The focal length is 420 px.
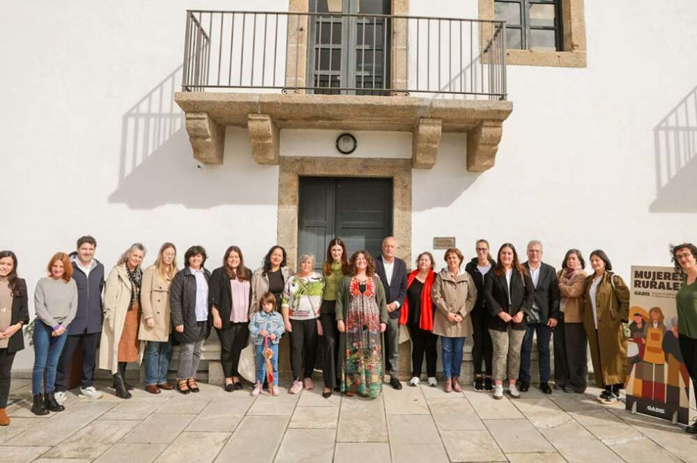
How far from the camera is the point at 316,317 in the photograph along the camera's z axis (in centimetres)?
457

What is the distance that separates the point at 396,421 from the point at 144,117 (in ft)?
15.8

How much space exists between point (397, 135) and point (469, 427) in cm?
357

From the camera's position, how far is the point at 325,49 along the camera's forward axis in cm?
585

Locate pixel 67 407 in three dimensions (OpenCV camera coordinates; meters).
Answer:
(-2.69, 1.69, 4.05)

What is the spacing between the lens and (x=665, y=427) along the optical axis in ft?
12.1

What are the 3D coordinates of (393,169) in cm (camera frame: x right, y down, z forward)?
(59, -81, 555)

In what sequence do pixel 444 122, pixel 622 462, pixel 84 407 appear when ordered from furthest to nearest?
pixel 444 122 → pixel 84 407 → pixel 622 462

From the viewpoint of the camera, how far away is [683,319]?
3.69 meters

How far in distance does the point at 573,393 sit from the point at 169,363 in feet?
14.5

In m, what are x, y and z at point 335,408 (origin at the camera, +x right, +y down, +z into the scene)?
(-0.12, 1.69, 4.03)

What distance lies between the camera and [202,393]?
4.47 m

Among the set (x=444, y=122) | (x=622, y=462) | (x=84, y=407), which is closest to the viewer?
(x=622, y=462)

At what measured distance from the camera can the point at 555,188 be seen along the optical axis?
18.2 feet

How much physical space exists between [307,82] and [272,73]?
478 millimetres

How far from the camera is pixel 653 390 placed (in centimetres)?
390

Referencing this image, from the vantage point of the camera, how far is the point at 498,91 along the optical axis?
5492 mm

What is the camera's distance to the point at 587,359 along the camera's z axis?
15.6 ft

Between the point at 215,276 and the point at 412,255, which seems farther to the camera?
the point at 412,255

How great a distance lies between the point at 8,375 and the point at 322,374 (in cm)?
302

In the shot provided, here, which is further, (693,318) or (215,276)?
(215,276)

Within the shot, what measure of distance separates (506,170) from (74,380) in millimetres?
5663

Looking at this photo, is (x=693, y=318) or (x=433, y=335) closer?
(x=693, y=318)
